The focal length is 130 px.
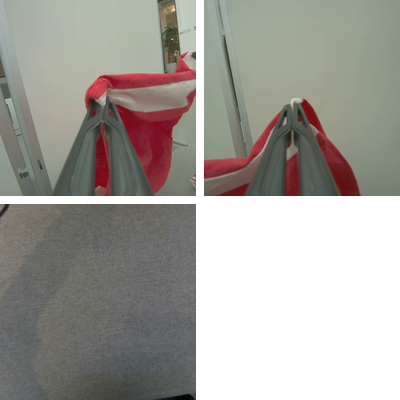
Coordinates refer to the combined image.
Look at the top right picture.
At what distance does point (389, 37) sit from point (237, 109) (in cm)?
58.6

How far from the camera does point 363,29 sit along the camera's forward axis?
1.529ft

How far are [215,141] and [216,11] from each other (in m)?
0.51

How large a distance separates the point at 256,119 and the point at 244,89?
0.400 ft

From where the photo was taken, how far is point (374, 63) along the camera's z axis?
467 millimetres

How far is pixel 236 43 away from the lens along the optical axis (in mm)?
485

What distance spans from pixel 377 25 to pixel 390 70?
0.504 feet

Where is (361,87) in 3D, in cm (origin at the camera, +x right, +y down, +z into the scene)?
(19.6, -3.4, 46.8)

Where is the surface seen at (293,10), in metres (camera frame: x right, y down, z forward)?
(-0.030, -0.312, 0.471)

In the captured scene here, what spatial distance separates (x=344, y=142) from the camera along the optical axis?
18.34 inches

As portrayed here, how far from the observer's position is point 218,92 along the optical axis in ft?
1.61

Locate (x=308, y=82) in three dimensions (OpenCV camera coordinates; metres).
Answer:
(0.022, -0.054, 0.475)

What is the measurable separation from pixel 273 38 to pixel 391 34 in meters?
0.40

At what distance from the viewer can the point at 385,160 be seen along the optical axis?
1.512ft

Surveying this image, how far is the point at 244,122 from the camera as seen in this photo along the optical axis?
0.48 meters

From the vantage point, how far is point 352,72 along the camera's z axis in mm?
469

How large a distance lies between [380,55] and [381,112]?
0.615 feet

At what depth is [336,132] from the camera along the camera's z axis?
18.40 inches
